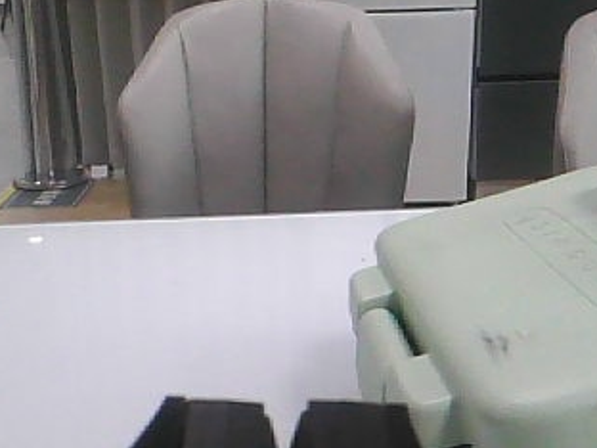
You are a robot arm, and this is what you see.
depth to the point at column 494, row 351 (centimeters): 39
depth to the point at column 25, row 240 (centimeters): 89
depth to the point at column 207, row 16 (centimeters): 162
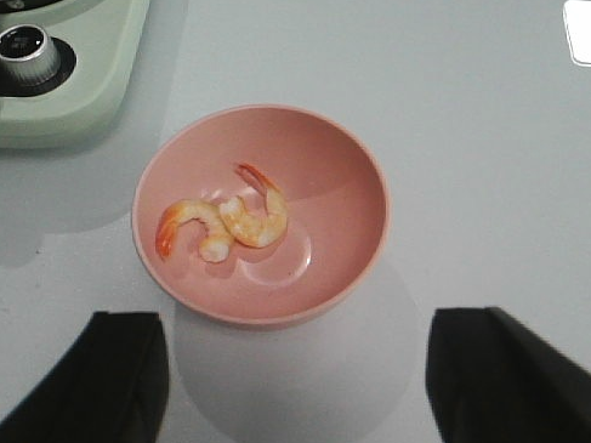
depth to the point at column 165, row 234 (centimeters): 33
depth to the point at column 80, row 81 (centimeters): 35
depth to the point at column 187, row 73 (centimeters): 44
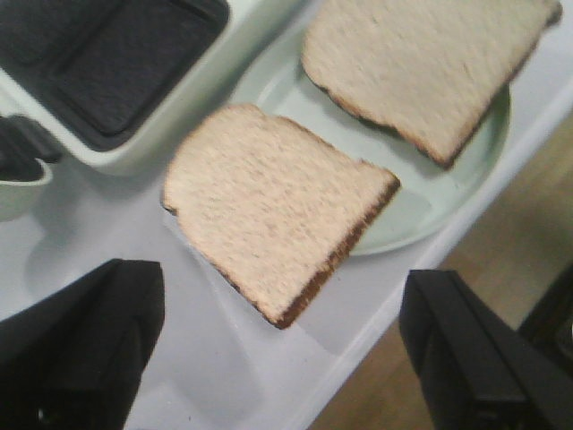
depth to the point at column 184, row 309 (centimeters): 30
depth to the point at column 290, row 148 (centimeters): 29
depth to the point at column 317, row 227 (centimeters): 26
